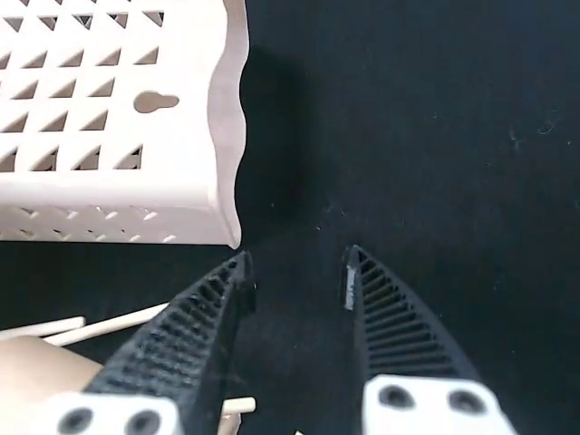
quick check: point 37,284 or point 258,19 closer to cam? Pretty sure it's point 37,284.
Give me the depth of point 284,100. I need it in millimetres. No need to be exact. Looks like 247 millimetres.
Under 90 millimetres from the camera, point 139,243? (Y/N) N
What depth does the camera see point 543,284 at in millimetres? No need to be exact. It's about 201 millimetres away.
